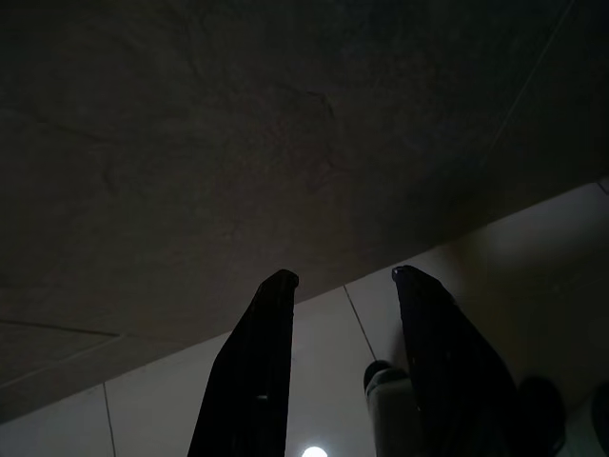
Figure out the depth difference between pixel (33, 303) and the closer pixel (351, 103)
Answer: 0.080 meters.
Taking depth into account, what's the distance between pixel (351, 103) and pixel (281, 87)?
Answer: 0.052 meters.
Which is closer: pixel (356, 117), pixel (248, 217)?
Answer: Pixel (356, 117).
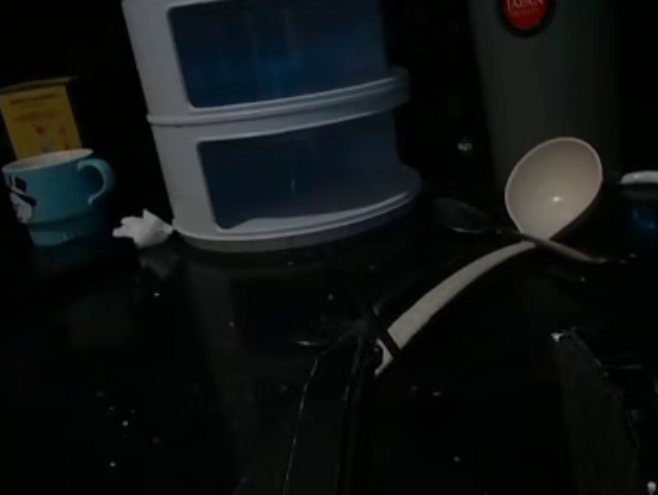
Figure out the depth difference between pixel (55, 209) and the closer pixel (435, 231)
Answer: 0.128 meters.
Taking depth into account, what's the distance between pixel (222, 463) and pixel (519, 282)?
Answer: 0.211 meters.
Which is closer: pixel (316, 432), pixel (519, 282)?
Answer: Pixel (316, 432).
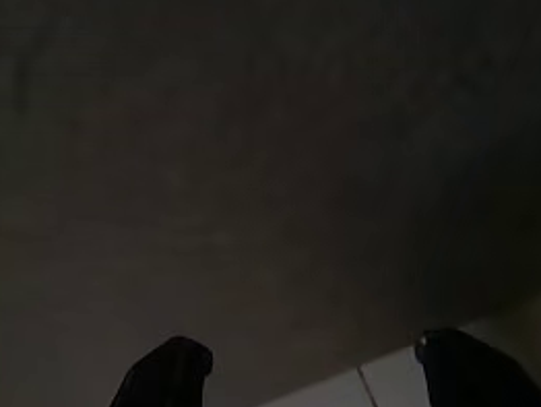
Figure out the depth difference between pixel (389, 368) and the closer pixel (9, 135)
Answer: 0.470 meters.
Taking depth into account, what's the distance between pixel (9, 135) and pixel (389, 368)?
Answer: 0.523 meters.
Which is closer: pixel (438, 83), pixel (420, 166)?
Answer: Pixel (438, 83).
